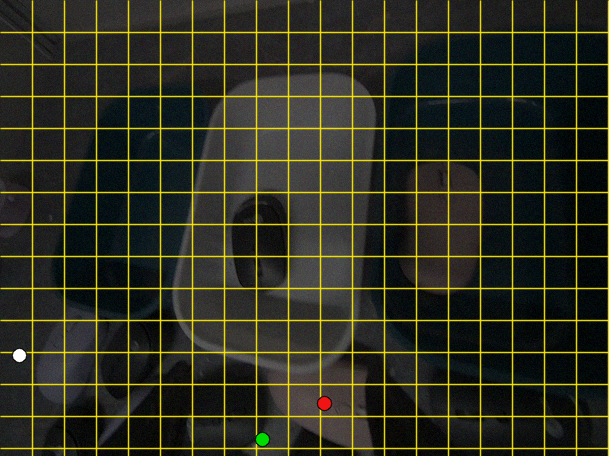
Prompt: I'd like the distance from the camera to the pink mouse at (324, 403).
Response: 20.7 centimeters

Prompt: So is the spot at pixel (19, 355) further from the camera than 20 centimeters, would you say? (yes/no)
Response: Yes

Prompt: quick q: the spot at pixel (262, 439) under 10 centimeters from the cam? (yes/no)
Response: No

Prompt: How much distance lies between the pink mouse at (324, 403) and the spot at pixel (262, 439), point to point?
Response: 8.7 centimeters

